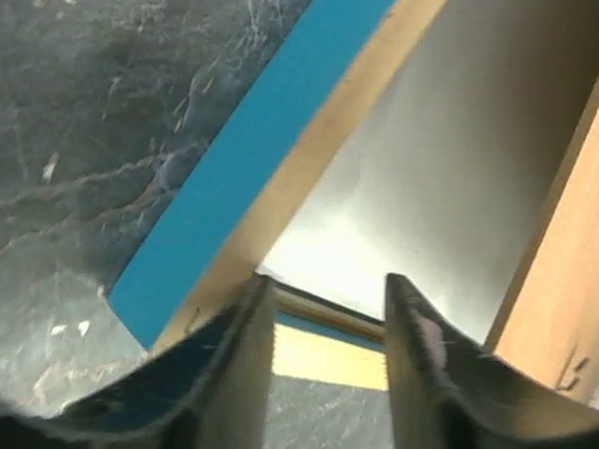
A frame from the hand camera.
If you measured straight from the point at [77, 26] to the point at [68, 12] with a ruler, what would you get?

They're about 0.3 centimeters apart.

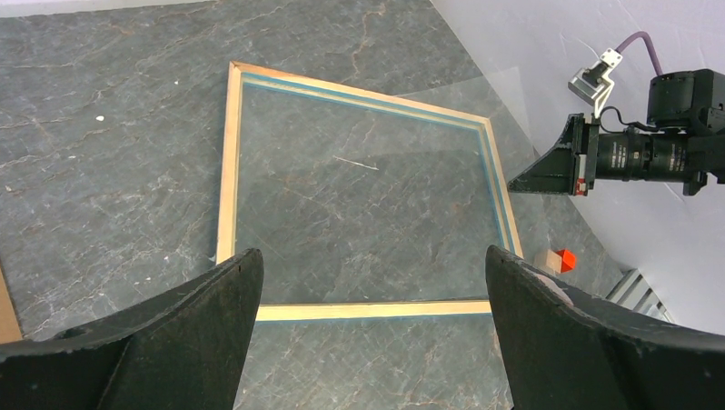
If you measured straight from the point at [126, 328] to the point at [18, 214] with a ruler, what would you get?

They're about 41.5 centimeters apart.

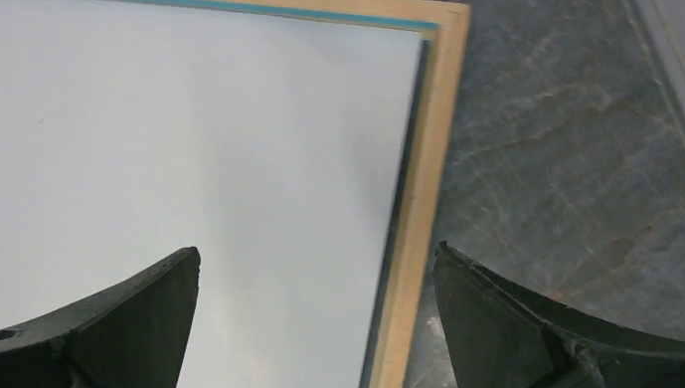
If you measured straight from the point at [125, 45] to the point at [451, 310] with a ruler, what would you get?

They're about 30.5 centimeters apart.

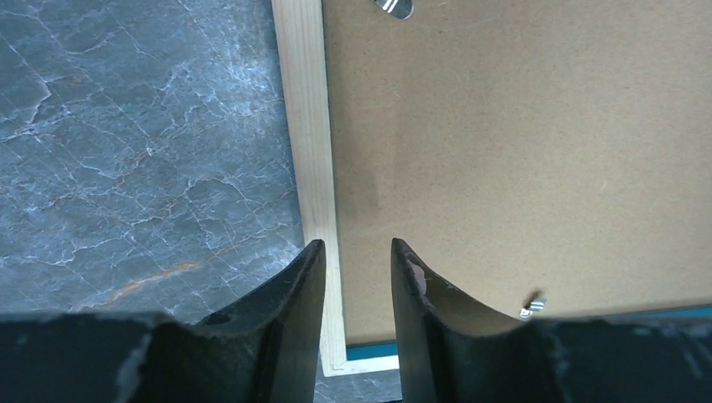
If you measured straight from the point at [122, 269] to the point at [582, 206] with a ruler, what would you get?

They're about 23.3 centimeters apart.

